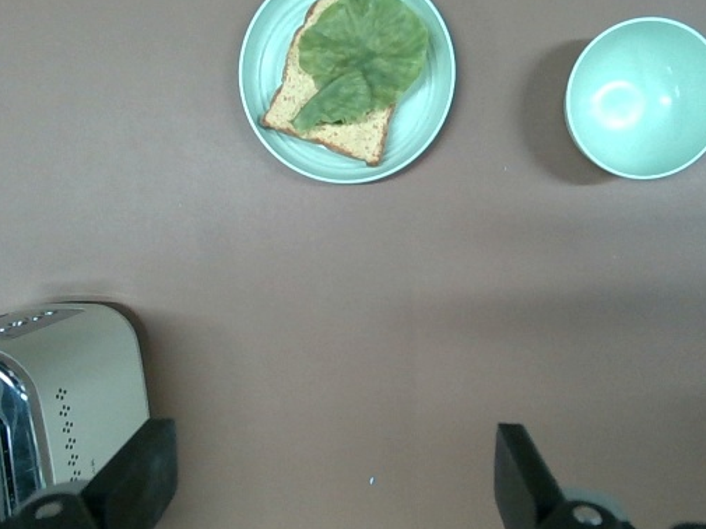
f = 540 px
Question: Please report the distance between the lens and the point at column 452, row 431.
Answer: 545 mm.

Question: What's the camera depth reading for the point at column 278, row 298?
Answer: 544 mm.

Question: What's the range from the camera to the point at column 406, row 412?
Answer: 547 mm.

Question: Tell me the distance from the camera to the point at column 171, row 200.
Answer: 540 mm.

